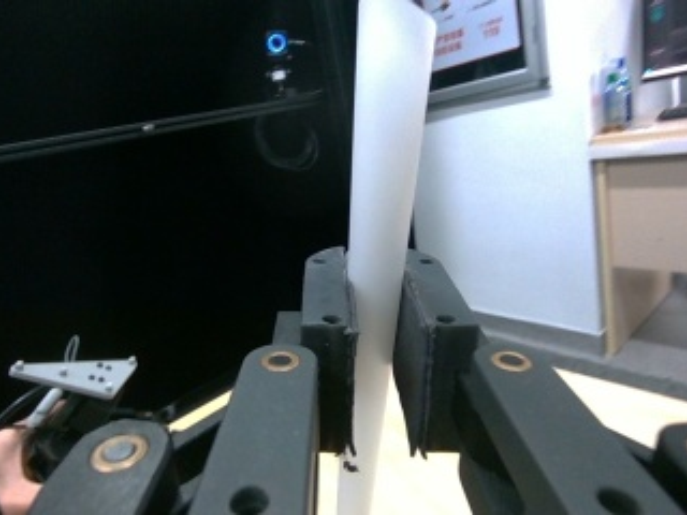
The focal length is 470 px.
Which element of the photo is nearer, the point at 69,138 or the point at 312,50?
the point at 69,138

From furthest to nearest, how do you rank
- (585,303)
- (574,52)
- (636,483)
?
(585,303), (574,52), (636,483)

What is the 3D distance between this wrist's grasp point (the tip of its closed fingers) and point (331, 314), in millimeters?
33

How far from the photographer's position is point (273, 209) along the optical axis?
1.68m

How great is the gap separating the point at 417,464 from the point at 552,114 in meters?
1.36

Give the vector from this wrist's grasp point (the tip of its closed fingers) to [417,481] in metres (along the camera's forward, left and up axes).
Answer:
(0.334, -0.065, -0.208)

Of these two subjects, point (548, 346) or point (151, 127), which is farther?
point (548, 346)

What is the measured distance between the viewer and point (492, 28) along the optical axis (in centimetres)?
153.1

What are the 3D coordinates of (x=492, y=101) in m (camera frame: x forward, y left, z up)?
(1.628, -0.516, 0.540)

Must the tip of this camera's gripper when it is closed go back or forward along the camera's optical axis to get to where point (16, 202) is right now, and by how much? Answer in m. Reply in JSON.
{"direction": "forward", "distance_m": 1.073}

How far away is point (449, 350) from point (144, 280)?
1.48m

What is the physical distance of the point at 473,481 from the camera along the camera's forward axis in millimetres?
75

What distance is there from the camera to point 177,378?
1520 mm

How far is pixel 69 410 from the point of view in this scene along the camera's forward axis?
0.35 metres

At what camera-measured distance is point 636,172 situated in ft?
4.52

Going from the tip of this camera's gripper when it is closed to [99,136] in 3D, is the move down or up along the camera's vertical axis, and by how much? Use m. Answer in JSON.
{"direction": "up", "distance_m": 0.348}

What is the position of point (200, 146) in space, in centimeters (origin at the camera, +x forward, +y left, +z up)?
(147.9, 45.7, 35.4)

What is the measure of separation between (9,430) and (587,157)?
5.166 ft

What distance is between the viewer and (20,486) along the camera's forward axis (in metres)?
0.33

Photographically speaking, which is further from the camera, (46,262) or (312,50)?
(312,50)

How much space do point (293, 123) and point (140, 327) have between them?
2.855 feet

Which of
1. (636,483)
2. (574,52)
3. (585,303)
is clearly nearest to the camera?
(636,483)

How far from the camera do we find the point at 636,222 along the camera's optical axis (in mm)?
1429

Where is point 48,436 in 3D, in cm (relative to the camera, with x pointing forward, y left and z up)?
(34.2, 22.2, -13.5)

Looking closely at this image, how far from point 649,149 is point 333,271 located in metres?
1.51

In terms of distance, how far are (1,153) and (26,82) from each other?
0.638 ft

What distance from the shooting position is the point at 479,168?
5.767 ft
